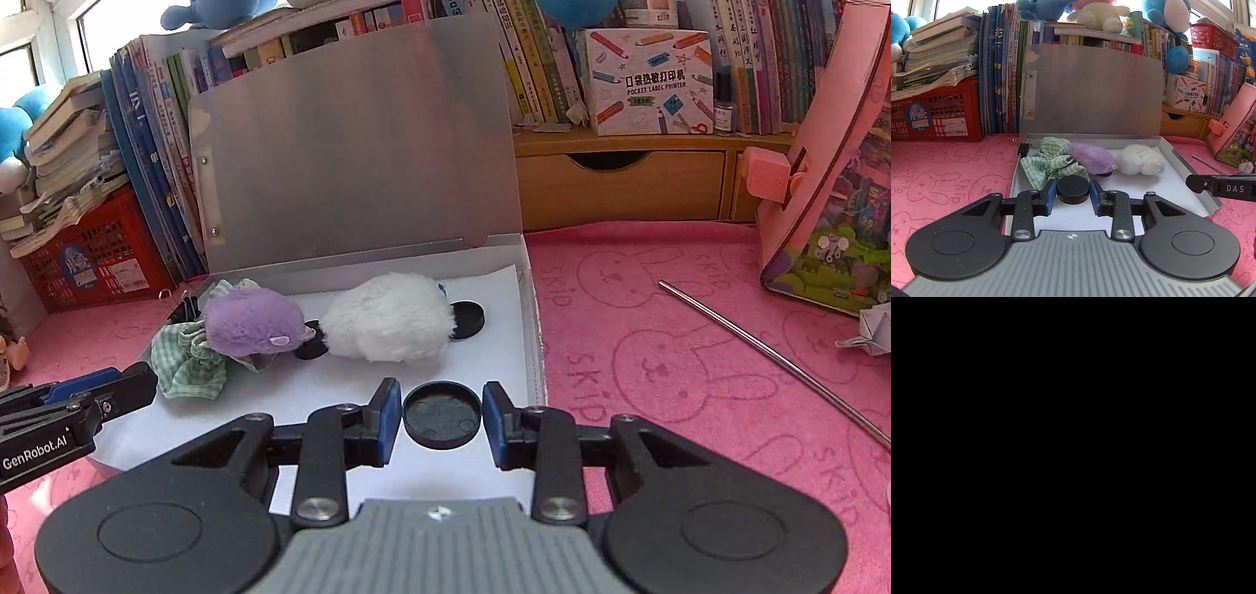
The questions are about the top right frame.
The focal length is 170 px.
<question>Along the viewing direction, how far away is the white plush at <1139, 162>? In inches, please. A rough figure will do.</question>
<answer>10 inches</answer>
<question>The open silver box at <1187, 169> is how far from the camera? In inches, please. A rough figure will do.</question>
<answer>11 inches</answer>
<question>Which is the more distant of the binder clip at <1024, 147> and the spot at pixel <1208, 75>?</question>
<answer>The spot at pixel <1208, 75></answer>
